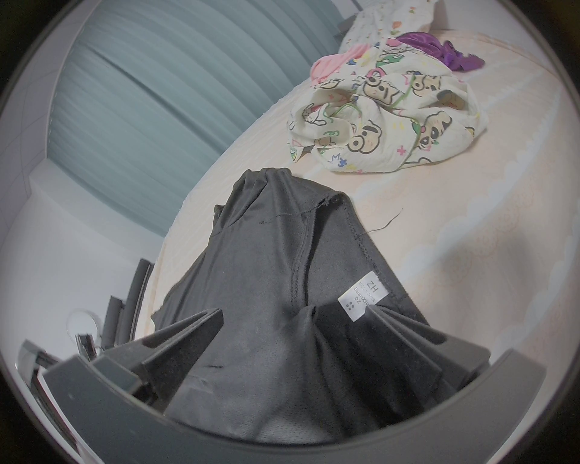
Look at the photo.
I'm checking: the surface at (393, 296) further than 20 cm from the camera? Write 1 for yes and 0 for no.
0
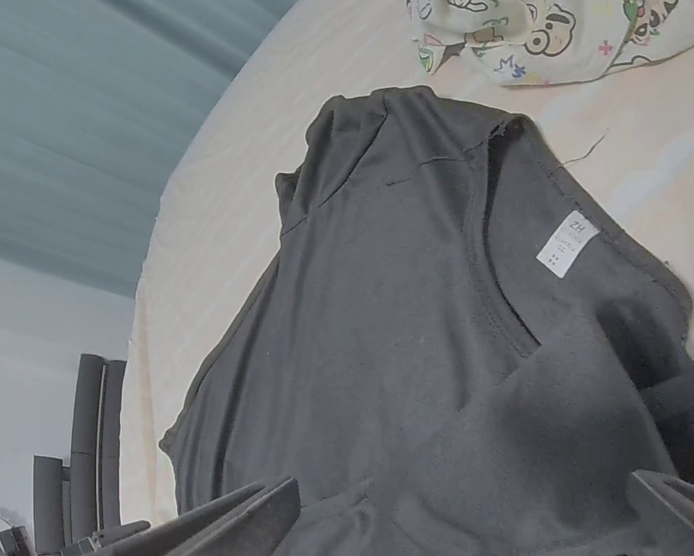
I'm checking: the surface at (293, 349) further than 80 cm from the camera? Write 1 for yes and 0 for no.
0
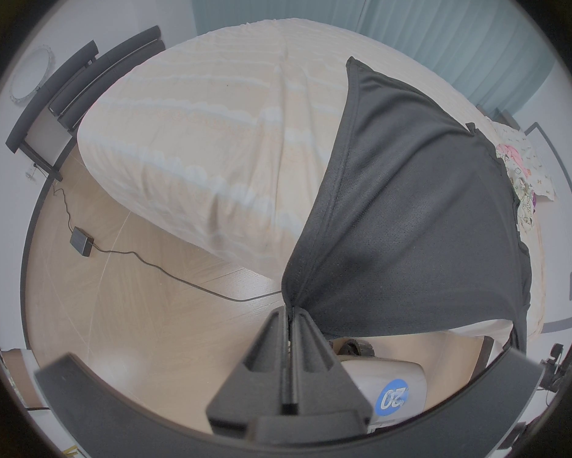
I'm checking: the surface at (291, 190) further than 6.9 cm from the camera? Write 1 for yes and 0 for no.
1
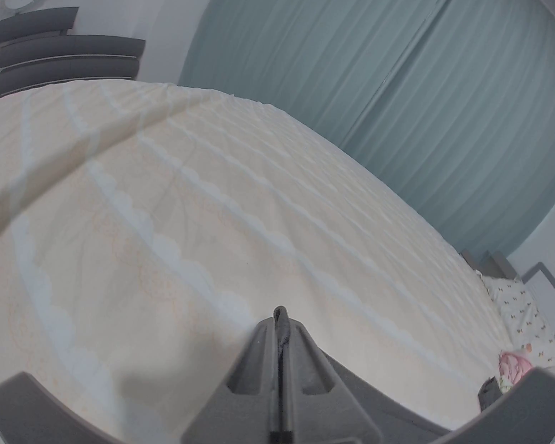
I'm checking: the surface at (175, 95) further than 60 cm from the camera? Write 1 for yes and 0 for no.
0
